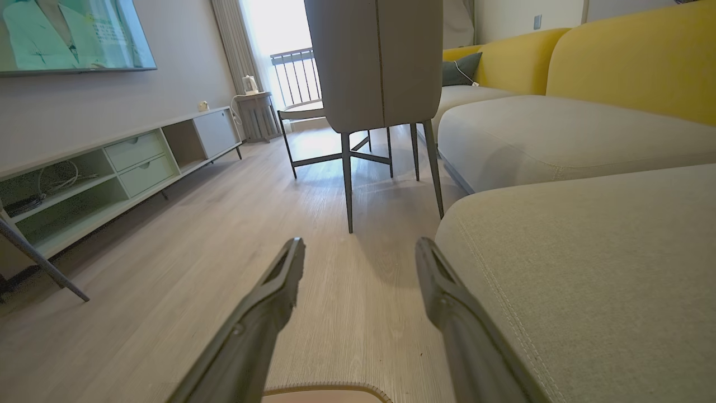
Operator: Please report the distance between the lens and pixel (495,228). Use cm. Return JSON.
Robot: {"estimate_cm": 41.7}
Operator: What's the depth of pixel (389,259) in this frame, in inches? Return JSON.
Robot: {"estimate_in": 36.9}
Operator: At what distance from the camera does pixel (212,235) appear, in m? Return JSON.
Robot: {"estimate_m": 1.326}
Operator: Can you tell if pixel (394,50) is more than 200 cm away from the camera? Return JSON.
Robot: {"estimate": false}
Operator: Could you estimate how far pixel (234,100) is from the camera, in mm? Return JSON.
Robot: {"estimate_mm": 3215}
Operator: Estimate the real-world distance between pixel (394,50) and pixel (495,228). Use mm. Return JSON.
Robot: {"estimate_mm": 654}
